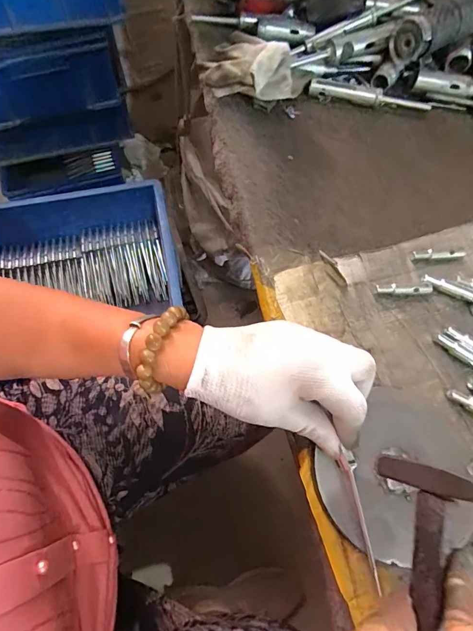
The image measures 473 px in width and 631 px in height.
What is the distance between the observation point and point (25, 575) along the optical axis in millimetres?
233

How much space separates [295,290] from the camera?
35.5 centimetres

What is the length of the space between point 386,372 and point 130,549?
27.74 inches

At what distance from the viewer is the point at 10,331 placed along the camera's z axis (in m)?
0.272

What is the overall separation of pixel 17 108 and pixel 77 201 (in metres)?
0.337

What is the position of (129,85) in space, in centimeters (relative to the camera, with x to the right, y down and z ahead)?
(-34.8, -72.4, 120.5)

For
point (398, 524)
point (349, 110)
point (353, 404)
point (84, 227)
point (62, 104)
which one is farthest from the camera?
point (62, 104)

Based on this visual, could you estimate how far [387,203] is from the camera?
41.3 cm

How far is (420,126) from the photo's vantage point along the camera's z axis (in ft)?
1.519

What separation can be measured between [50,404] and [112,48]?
2.261 ft

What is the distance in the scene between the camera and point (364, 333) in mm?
351

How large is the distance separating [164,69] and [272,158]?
108.6cm

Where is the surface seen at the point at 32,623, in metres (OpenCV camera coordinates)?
(-0.137, 0.207, 0.223)

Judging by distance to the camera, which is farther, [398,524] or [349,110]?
[349,110]

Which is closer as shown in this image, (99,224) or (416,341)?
(416,341)

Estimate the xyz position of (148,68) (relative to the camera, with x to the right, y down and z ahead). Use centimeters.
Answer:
(-29.2, -78.1, 122.2)

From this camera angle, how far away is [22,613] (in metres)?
0.221

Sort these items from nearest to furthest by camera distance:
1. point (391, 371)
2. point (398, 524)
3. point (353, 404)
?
point (353, 404) < point (398, 524) < point (391, 371)

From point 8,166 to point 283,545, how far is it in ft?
3.594

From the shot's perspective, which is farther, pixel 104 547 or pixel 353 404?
pixel 104 547

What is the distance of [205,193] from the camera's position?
86.1 cm

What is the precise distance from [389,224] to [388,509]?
26.5 centimetres

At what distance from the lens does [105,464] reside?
403 mm
